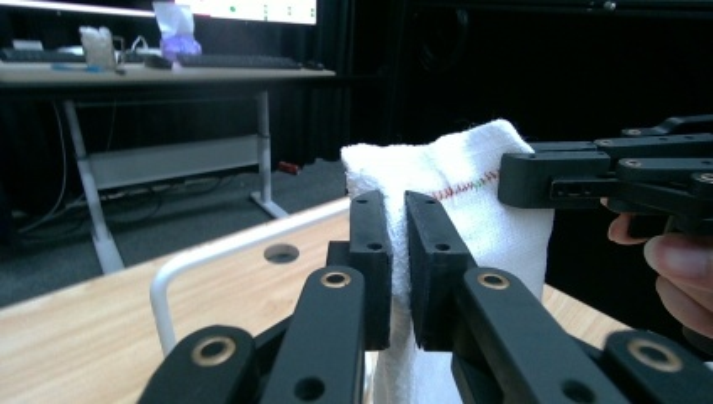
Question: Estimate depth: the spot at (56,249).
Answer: 146.3cm

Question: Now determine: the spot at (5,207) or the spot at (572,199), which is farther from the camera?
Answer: The spot at (5,207)

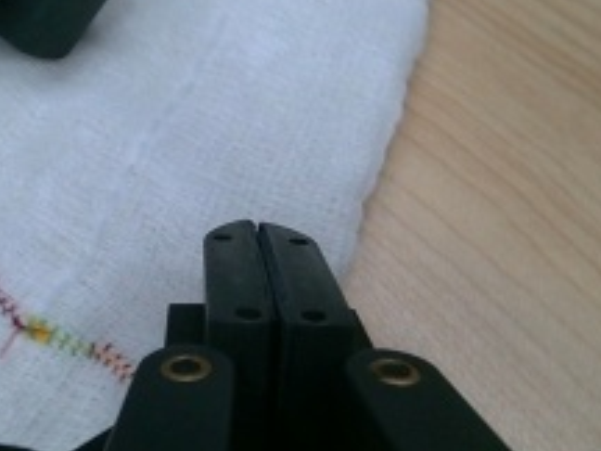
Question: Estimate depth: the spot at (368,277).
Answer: 12.5cm

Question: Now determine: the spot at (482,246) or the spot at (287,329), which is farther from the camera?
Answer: The spot at (482,246)

